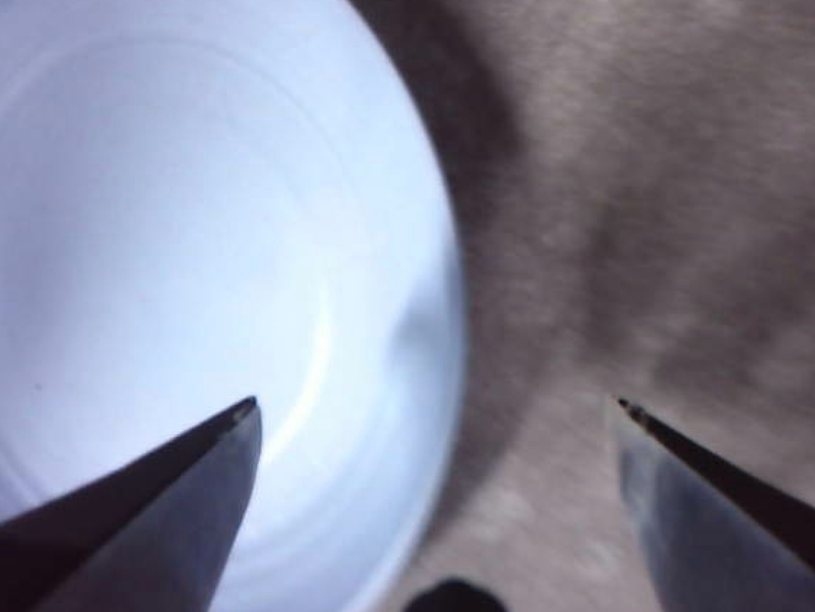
the plate at (x=214, y=224) forward offset from the jaw tips along the approach axis (cm) ... 5.3
horizontal and vertical fingertip correction for the plate at (x=214, y=224) (cm; count right and up as positive) ... -6.1, +2.5
